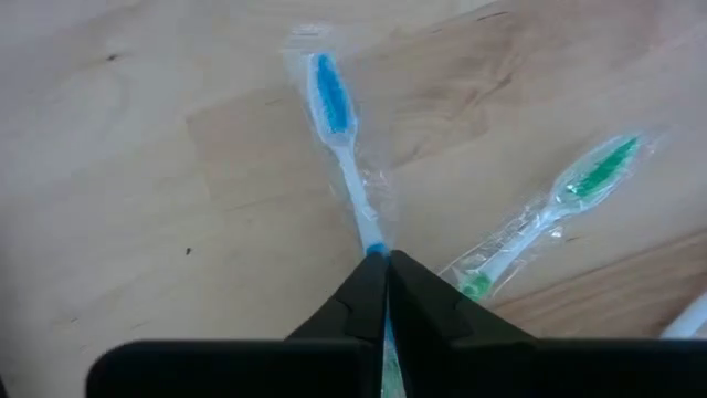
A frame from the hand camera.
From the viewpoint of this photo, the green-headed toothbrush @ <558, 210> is 0.127 meters away.
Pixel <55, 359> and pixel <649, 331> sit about 0.209 meters from each other.
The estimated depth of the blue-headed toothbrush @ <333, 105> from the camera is 0.125 meters.
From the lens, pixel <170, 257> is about 0.124 meters away.
